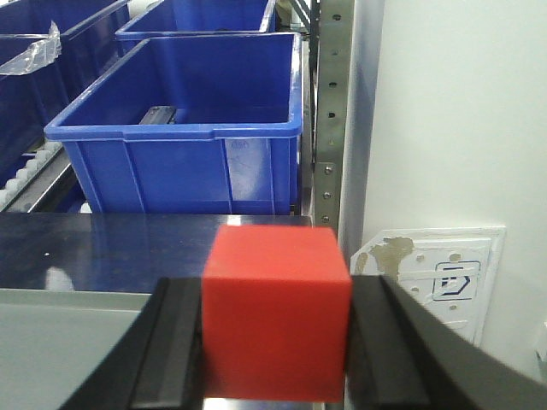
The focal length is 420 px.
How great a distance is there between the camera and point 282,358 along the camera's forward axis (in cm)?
9.6

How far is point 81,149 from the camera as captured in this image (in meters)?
0.583

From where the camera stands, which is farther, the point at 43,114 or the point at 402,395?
the point at 43,114

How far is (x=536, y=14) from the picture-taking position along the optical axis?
0.653 meters

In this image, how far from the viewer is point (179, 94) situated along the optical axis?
0.974 meters

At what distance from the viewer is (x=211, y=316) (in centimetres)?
9.1

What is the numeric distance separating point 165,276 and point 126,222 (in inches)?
6.03

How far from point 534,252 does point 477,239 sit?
12.5cm

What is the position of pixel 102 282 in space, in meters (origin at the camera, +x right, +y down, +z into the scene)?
(-0.198, 0.107, 0.491)

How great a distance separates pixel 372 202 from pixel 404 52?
0.915 feet

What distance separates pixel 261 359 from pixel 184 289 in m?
0.027

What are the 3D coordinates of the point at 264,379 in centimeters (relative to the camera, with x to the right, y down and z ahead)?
(-0.2, 4.4, 9.8)

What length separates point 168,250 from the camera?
1.784ft

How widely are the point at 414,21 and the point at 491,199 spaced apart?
1.216ft

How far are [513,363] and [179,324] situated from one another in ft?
3.732

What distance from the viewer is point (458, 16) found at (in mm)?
658

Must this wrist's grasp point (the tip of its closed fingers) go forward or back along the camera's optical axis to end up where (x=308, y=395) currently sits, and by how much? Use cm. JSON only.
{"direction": "back", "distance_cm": 1.8}

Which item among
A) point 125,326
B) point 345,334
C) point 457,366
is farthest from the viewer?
point 125,326

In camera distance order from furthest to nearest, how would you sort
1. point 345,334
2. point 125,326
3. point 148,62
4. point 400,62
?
point 148,62 → point 400,62 → point 125,326 → point 345,334

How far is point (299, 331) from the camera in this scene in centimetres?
9.3

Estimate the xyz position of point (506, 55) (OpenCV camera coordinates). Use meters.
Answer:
(0.373, -0.217, 0.682)

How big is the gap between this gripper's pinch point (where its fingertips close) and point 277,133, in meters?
0.432

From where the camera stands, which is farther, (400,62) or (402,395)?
(400,62)

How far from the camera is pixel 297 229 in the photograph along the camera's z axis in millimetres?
112

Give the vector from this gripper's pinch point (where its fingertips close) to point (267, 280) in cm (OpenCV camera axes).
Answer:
(-0.2, -1.1, -3.3)

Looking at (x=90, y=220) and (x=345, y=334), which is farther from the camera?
(x=90, y=220)

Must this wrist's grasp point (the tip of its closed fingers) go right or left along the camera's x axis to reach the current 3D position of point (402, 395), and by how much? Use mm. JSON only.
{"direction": "right", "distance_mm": 27}
